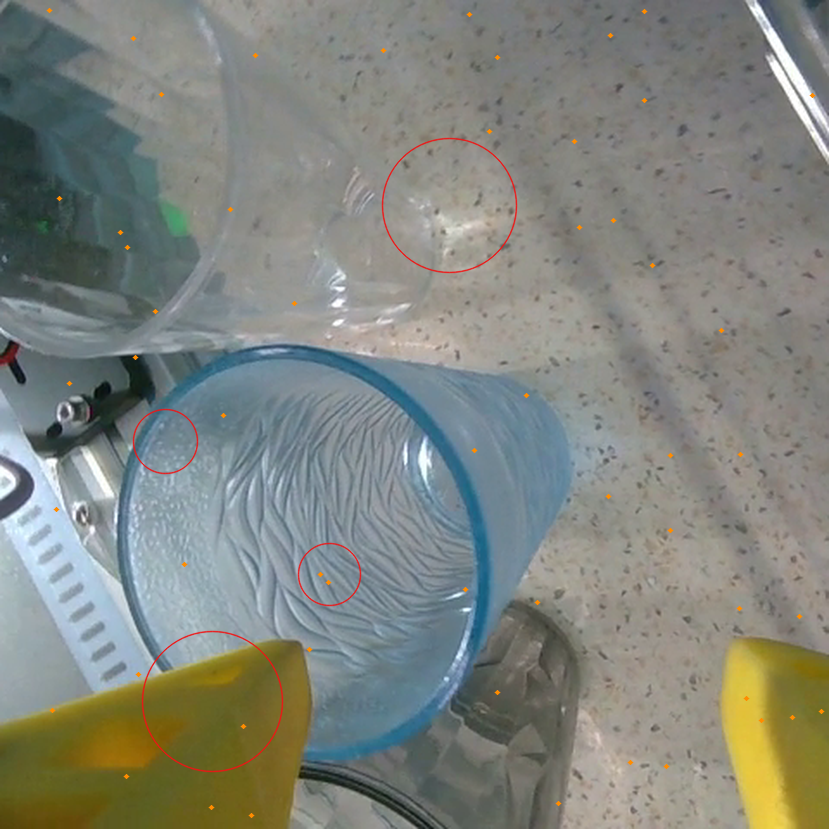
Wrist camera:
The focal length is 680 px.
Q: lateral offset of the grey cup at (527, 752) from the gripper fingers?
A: 0.005 metres right
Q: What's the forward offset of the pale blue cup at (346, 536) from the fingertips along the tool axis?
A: about 0.100 metres
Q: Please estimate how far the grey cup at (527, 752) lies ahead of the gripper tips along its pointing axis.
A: about 0.051 metres
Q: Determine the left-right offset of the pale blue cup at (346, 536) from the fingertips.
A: 0.049 metres left
